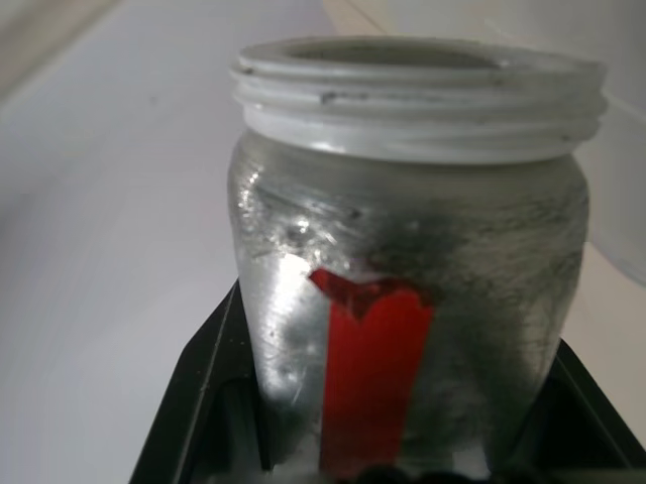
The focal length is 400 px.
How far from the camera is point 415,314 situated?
0.188 ft

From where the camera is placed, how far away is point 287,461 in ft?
0.213

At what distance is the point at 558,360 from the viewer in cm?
6.6

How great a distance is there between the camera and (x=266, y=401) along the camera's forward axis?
0.204 feet

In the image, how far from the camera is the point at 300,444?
0.201ft

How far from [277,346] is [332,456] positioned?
19 millimetres

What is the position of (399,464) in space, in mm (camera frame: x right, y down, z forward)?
(12, 34, 60)

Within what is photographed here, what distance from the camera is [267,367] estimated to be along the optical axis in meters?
0.060

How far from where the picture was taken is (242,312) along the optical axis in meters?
0.070

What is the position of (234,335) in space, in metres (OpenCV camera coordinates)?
(-0.015, 0.015, 0.066)

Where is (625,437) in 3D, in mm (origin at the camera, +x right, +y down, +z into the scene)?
(44, 29, 58)

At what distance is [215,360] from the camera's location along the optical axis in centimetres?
6.2

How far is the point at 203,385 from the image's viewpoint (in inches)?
2.29
